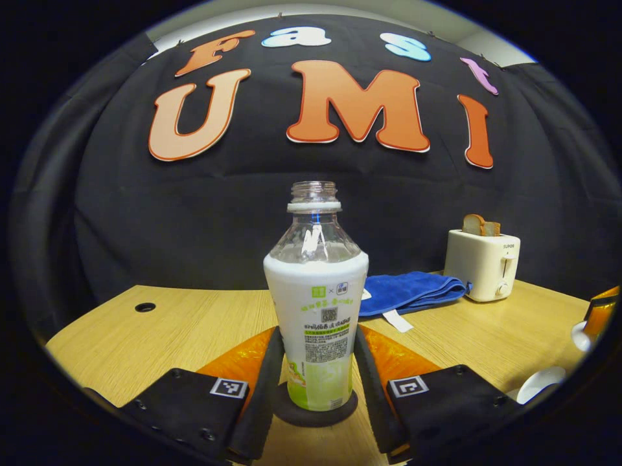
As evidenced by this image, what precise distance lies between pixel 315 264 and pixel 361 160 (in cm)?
41.8

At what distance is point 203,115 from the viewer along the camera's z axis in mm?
378

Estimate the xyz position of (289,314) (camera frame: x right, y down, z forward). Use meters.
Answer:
(-0.011, 0.047, 0.097)

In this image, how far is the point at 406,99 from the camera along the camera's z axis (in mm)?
396

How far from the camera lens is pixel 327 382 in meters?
0.105

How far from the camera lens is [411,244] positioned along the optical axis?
19.55 inches

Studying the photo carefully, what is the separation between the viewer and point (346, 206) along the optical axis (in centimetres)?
45.8

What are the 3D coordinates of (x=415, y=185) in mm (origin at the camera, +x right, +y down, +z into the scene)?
(260, -137, 458)

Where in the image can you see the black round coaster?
(313, 417)

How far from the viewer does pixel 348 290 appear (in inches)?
3.58

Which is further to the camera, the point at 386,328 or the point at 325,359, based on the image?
the point at 386,328

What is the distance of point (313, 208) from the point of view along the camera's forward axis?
98 millimetres

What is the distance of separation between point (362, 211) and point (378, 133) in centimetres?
21.9

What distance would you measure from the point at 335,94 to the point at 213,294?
619mm

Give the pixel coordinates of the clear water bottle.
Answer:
(317,304)

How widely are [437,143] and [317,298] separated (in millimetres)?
566

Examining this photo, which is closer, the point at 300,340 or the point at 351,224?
the point at 300,340

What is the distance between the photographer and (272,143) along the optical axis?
1.337ft

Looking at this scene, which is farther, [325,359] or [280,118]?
[280,118]
